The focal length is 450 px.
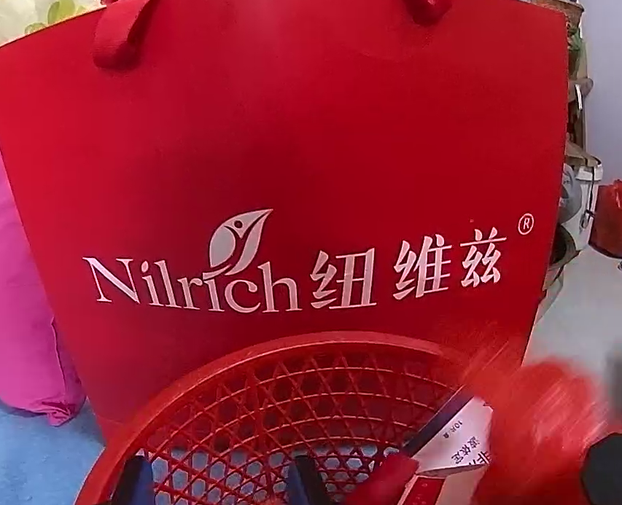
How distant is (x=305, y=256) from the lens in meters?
0.23

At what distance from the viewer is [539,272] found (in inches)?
11.00

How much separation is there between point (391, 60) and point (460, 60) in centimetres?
3.8

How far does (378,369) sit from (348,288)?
49 mm

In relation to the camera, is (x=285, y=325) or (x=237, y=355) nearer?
(x=237, y=355)

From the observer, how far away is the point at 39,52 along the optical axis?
17.9 centimetres

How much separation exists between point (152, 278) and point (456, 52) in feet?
0.66

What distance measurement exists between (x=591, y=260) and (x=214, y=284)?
178.3cm

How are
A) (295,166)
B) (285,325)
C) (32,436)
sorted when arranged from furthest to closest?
(32,436)
(285,325)
(295,166)

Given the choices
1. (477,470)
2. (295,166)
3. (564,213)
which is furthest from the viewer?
(564,213)

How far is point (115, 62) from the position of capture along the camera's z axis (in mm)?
172

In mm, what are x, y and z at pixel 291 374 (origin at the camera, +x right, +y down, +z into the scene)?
(-10, 66, 237)

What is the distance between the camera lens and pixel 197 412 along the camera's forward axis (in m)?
0.21

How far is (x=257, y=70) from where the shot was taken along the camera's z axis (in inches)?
7.06

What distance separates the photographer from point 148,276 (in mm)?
238

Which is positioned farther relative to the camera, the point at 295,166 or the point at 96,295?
the point at 96,295

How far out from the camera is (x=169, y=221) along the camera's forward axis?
0.22 meters

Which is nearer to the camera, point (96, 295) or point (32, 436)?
point (96, 295)

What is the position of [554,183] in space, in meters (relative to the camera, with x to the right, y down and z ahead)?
(0.155, -0.051, 0.251)

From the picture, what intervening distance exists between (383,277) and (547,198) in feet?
0.41

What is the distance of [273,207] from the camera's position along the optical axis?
0.21 m

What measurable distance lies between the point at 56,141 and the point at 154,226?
0.237ft

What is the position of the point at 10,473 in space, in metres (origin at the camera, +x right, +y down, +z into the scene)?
(-0.269, 0.192, 0.300)
